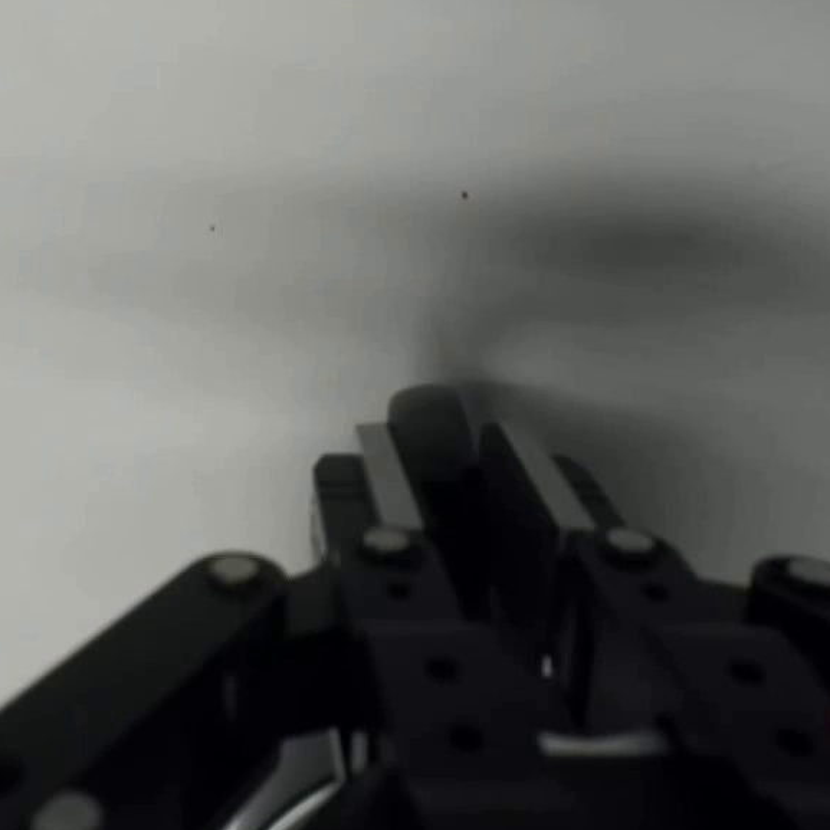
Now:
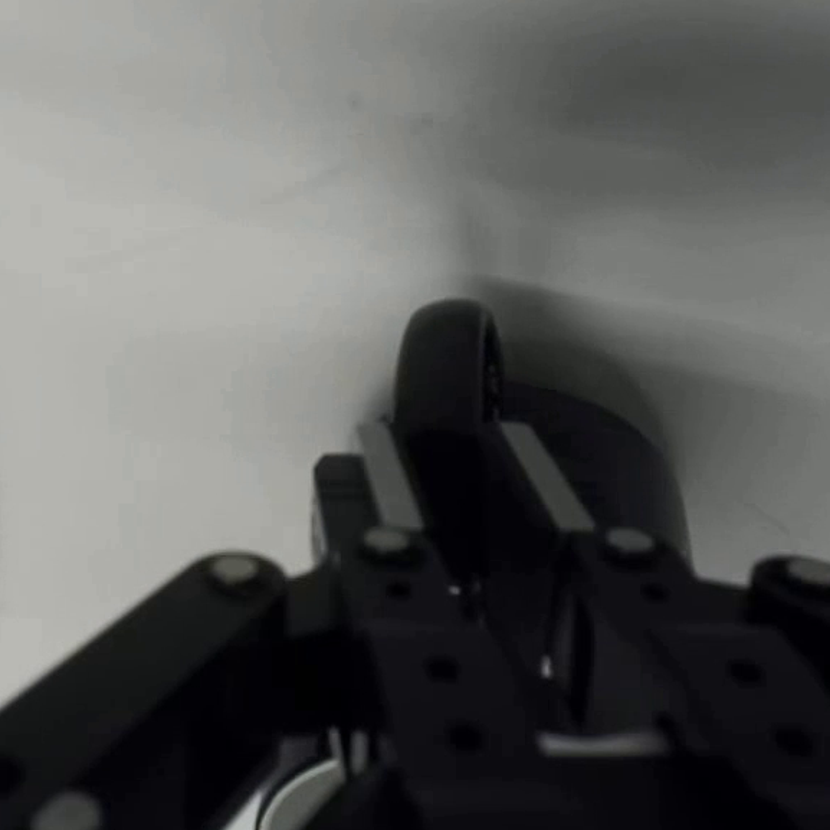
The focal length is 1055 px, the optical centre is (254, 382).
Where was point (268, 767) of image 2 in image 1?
on the gripper
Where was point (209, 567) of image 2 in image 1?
on the gripper
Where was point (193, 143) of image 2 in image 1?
hidden
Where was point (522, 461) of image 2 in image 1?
on the gripper
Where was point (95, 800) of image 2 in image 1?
on the gripper
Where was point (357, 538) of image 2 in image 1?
on the gripper
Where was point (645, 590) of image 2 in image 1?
on the gripper
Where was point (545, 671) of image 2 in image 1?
on the gripper
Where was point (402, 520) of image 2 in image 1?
on the gripper
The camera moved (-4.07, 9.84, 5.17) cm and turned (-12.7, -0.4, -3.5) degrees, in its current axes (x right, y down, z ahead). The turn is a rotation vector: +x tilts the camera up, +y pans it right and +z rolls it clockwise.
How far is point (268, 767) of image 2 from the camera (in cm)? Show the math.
Same point in image 1: it moves with the camera, so can't triangulate
Depth by eye ≈ 12.4 cm
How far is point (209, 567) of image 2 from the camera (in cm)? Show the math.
Same point in image 1: it moves with the camera, so can't triangulate
Depth by eye ≈ 12.2 cm
